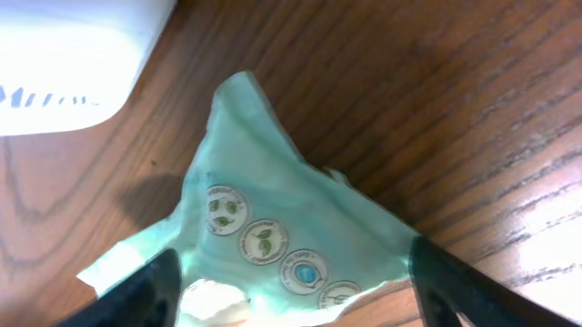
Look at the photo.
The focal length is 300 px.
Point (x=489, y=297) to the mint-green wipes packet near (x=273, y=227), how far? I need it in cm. 5.6 cm
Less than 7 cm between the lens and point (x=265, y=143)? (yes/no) No
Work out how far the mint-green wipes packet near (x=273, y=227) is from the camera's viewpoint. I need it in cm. 9.1 cm
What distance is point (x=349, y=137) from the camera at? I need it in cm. 9.7 cm
